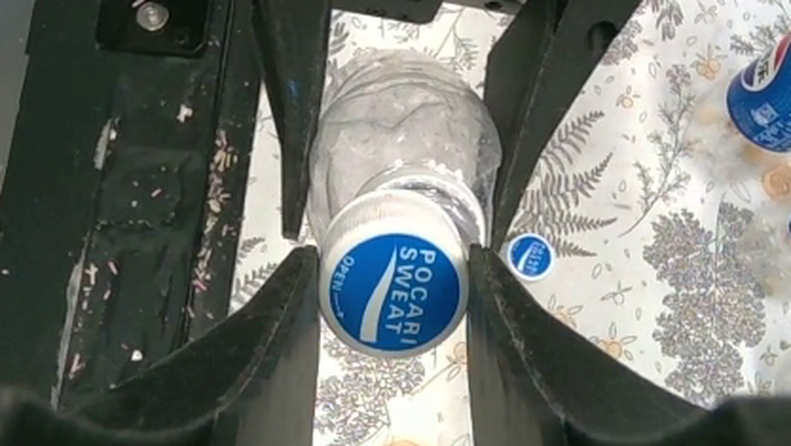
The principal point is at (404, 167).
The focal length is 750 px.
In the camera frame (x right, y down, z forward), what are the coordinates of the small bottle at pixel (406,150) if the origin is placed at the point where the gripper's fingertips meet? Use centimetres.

[0.2, -2.3, 3.3]

